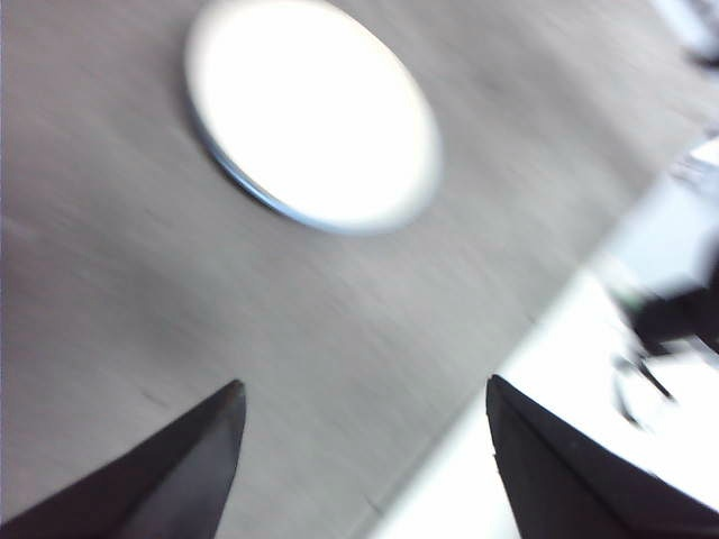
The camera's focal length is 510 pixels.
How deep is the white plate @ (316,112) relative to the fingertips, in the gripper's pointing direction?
Estimated 0.348 m.
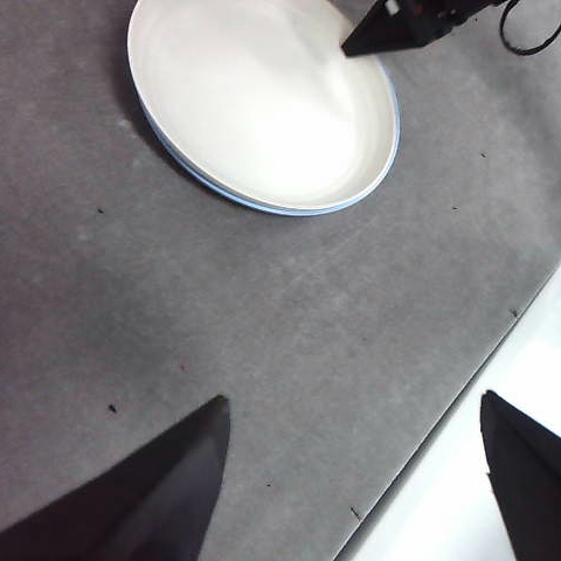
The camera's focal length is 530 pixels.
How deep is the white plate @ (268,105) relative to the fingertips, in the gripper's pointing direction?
Estimated 0.336 m.
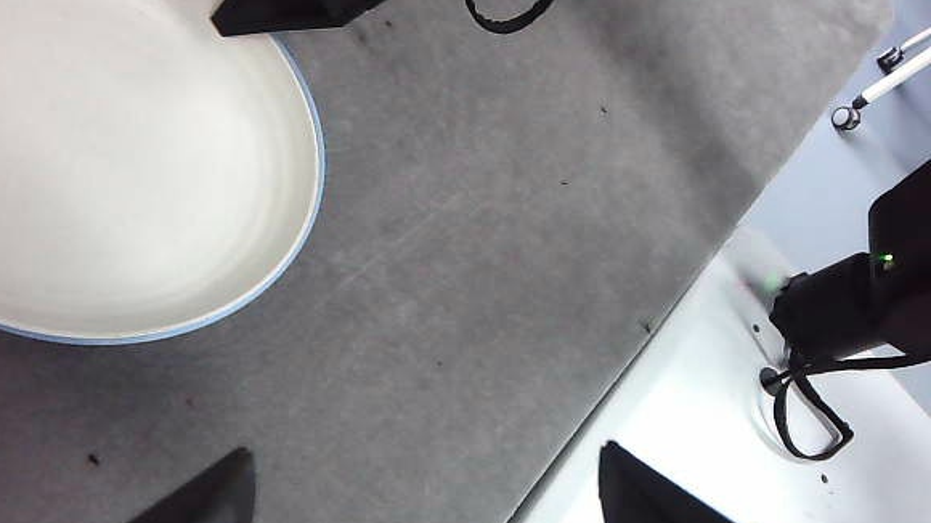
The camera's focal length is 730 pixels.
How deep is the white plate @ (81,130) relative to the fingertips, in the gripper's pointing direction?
Estimated 0.212 m.
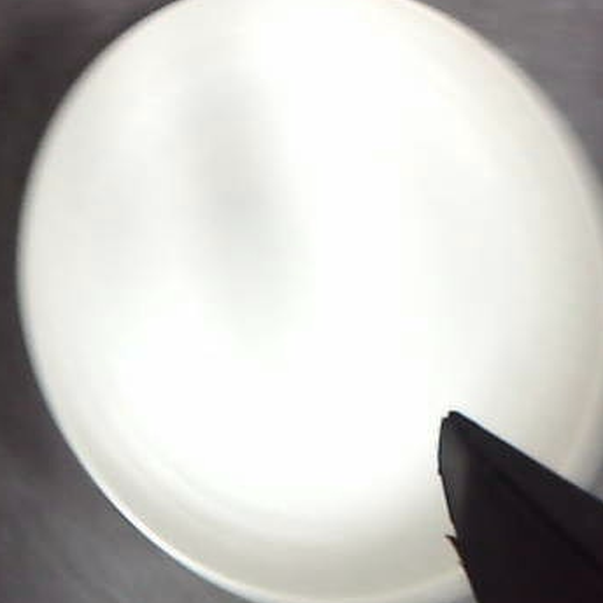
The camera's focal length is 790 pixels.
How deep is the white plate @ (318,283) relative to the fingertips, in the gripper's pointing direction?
Estimated 0.158 m.
